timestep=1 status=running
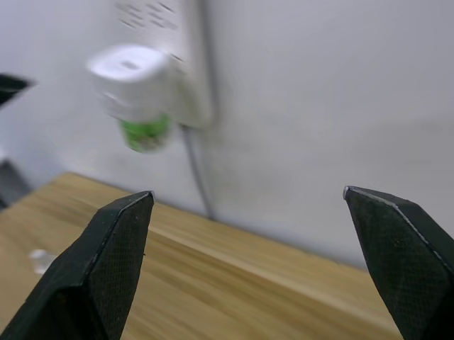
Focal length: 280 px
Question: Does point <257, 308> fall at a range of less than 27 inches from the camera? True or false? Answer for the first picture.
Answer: true

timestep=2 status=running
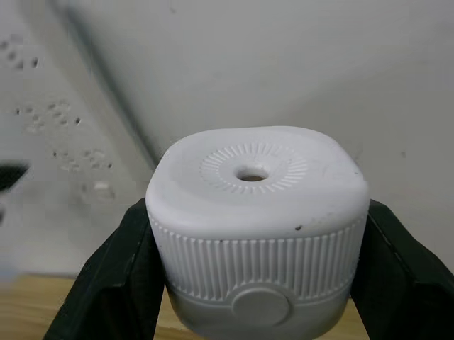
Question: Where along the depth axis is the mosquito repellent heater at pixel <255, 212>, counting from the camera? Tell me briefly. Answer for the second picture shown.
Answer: Roughly 2 inches from the viewpoint.

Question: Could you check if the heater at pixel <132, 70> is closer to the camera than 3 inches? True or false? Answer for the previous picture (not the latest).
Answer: false

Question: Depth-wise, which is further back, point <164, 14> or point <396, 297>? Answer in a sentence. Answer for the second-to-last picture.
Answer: That's point <164, 14>.

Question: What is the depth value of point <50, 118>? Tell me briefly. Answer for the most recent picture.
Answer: Depth: 8 inches.

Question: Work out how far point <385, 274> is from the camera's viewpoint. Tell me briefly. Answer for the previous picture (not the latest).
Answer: Approximately 3 inches.

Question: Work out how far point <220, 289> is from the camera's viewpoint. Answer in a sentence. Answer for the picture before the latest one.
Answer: The depth is 13 inches.

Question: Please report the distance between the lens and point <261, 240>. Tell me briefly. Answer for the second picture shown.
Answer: About 2 inches.

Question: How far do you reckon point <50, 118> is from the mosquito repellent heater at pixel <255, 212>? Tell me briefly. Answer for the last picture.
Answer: About 8 inches, straight-line.

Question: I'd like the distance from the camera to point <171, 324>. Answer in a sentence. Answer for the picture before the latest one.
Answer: The depth is 12 inches.

